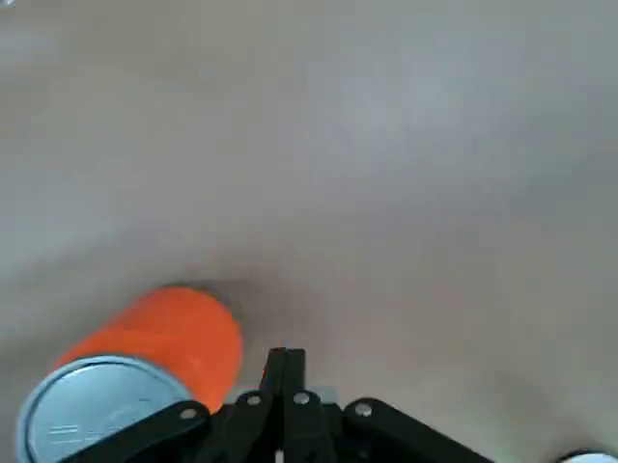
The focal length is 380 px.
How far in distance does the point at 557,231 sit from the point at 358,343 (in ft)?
1.10

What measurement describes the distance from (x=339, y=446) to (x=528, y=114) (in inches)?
22.11

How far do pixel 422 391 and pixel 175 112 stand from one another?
0.54 metres

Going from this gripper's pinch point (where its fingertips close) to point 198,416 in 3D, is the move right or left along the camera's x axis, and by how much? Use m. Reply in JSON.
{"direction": "left", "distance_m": 0.022}

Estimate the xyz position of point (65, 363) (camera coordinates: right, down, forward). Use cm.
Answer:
(-21.5, 11.4, 32.6)

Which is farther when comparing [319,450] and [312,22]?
[312,22]

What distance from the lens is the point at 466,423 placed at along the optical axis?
57.8 centimetres

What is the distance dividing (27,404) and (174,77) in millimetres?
401

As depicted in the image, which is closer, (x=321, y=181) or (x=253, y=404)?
(x=253, y=404)

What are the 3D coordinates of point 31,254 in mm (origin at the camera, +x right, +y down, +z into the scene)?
(-388, 29, 516)

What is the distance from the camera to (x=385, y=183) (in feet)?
1.72

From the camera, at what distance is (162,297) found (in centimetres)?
47.4

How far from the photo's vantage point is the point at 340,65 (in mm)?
501

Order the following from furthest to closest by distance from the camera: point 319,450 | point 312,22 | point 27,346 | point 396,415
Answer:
1. point 27,346
2. point 312,22
3. point 396,415
4. point 319,450

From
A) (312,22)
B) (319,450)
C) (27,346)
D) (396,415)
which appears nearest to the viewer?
(319,450)

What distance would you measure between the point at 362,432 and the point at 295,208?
17.25 inches

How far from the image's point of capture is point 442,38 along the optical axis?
50.3cm

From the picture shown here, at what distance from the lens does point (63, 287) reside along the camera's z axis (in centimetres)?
52.3

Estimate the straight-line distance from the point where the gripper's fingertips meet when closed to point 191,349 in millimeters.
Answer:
269

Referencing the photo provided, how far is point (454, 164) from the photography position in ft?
1.72

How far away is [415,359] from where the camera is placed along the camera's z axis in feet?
1.84

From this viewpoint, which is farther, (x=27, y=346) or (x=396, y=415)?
(x=27, y=346)

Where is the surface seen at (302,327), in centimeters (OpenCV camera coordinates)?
(-1.1, 13.8, 54.6)

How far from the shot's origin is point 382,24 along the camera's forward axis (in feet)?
1.63

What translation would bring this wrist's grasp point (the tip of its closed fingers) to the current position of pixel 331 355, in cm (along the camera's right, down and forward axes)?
(4.0, 12.7, 39.8)

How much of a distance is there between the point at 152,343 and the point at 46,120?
35.2 cm

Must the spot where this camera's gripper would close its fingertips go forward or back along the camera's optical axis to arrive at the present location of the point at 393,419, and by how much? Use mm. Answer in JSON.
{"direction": "back", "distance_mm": 60}
